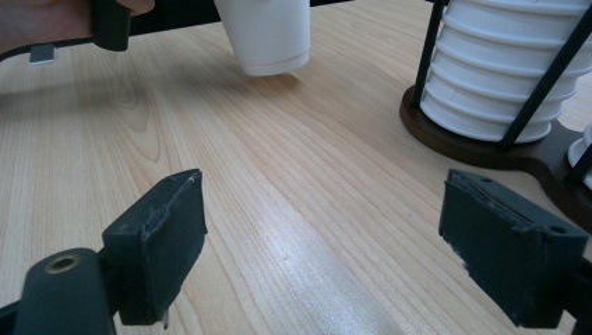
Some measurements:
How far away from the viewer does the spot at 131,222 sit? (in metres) approx. 0.065 metres
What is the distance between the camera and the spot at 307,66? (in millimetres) approx. 307 millimetres
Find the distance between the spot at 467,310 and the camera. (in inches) approx. 4.9 inches
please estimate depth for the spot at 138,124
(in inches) approx. 8.9 inches
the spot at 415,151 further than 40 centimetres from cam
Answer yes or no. no
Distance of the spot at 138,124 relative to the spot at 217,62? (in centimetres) approx. 12.3 centimetres
